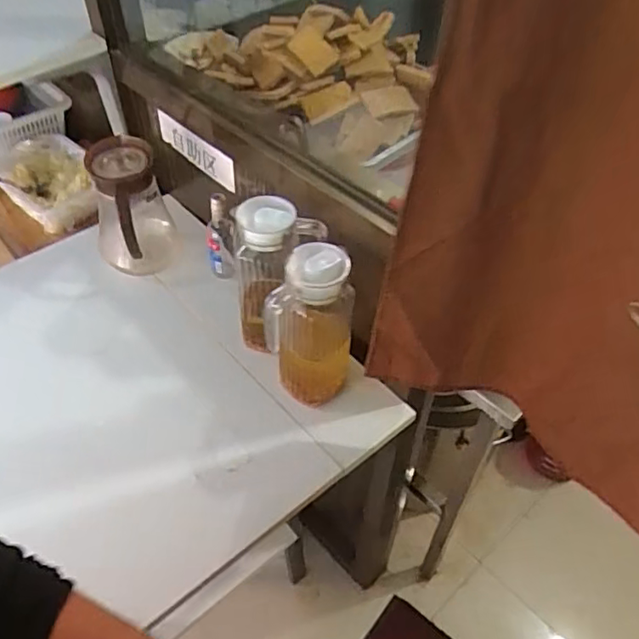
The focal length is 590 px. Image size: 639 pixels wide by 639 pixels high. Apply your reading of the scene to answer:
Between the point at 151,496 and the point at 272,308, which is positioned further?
the point at 151,496

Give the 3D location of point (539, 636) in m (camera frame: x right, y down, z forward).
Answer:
(0.512, 0.740, 1.375)

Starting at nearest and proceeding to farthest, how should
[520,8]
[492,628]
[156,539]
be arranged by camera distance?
1. [520,8]
2. [156,539]
3. [492,628]

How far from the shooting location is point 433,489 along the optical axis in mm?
1192

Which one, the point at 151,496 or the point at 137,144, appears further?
the point at 137,144

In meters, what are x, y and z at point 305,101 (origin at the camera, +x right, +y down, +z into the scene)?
(-0.021, -0.331, 0.896)

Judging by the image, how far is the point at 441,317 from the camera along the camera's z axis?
0.64m

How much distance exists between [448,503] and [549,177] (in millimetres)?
866

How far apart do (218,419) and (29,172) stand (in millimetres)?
743

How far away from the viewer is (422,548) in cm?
151.6

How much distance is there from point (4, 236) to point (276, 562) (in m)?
0.99

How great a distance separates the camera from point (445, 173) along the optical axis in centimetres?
49.9

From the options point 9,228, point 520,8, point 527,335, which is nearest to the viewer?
point 520,8

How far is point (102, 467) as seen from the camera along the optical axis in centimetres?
76.3

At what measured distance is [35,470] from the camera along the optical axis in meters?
0.76

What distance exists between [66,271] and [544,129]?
2.587 ft

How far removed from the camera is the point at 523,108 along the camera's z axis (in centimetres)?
45.8

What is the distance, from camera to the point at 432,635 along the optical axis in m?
1.34

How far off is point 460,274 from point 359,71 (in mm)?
460

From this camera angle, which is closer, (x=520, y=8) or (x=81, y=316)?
(x=520, y=8)

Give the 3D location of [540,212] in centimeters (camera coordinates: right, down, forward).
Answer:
(19.2, -9.2, 51.4)

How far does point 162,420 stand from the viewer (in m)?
0.81

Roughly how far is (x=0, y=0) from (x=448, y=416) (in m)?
1.08
